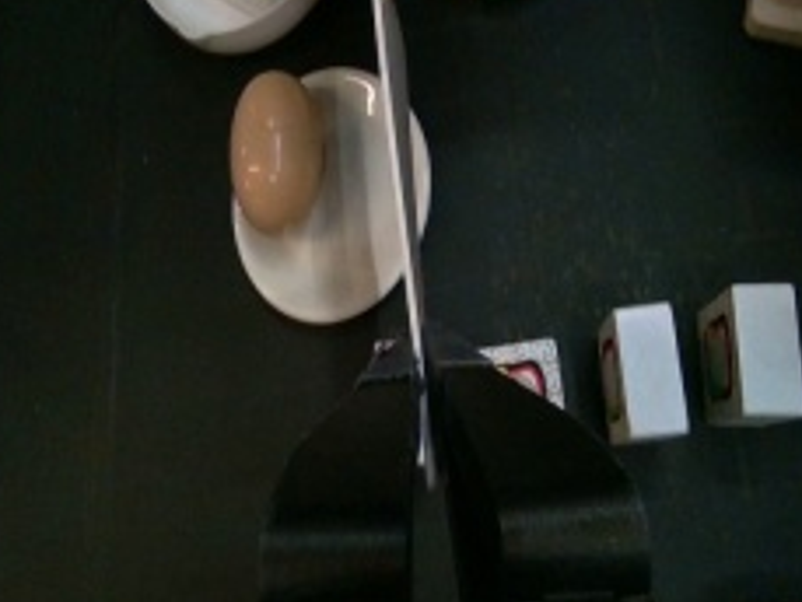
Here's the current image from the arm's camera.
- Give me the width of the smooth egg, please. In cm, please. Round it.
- 5 centimetres
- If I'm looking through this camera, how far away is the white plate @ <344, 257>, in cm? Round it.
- 29 centimetres
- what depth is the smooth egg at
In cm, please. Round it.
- 27 centimetres
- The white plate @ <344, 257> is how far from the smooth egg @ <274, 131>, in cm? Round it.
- 6 centimetres
